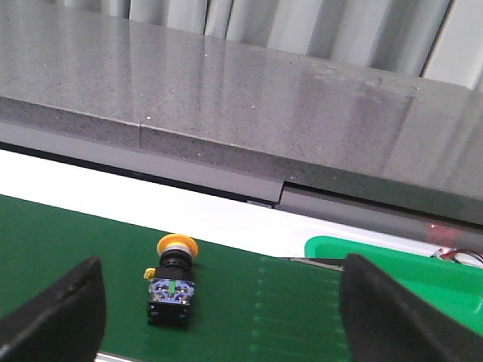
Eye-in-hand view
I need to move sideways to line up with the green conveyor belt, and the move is 0.035 metres to the right.
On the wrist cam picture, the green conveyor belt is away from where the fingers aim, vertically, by 0.161 metres down.
